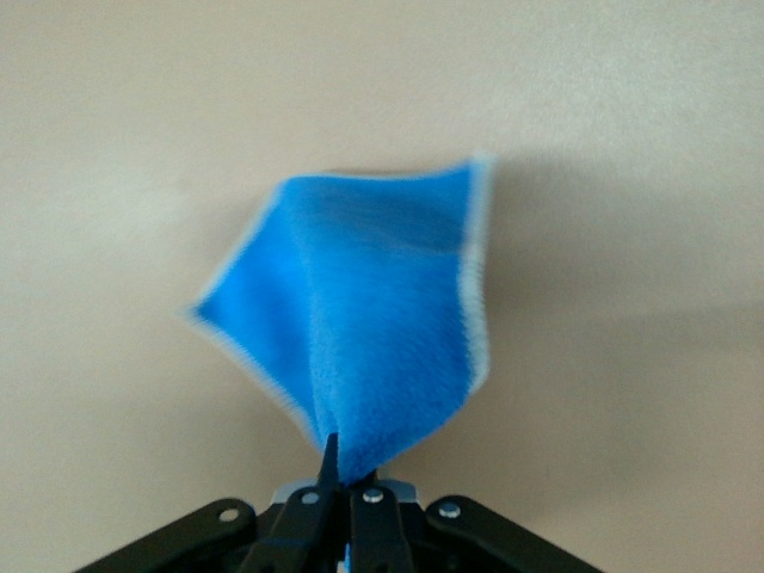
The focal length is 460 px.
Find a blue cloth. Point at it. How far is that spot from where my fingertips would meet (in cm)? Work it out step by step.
Where the fingertips would meet: pixel (354, 456), depth: about 16.4 cm
Blue cloth: pixel (349, 299), depth: about 14.8 cm
Ahead = object depth - fingertip depth = 14.8 - 16.4 = -1.6 cm
Right of the fingertips: about -0.1 cm
Down from the fingertips: about -5.6 cm
Distance = sqrt(ahead^2 + right^2 + down^2) = sqrt((-1.6)^2 + (-0.1)^2 + (-5.6)^2) = 5.8 cm
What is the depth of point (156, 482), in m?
0.373
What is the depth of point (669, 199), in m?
0.231
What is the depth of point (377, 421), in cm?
12.8
